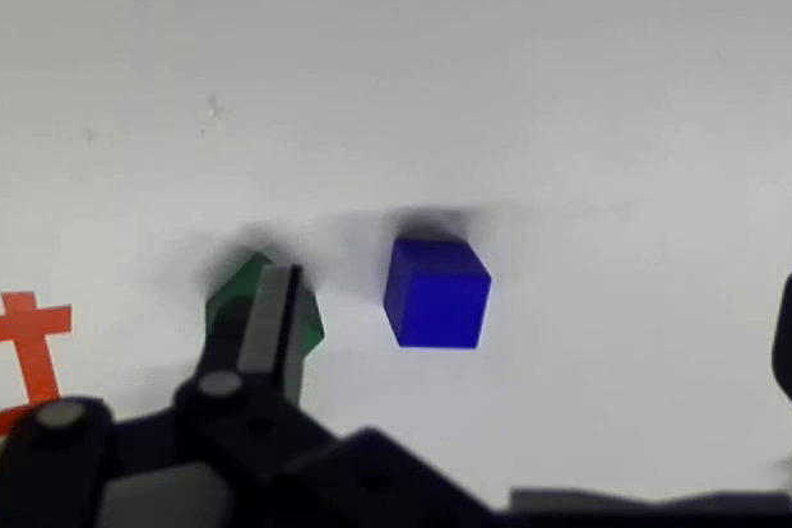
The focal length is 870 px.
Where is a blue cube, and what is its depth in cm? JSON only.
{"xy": [438, 285], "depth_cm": 50.3}
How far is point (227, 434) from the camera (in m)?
0.107
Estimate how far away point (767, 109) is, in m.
0.560
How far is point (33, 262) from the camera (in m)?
0.505
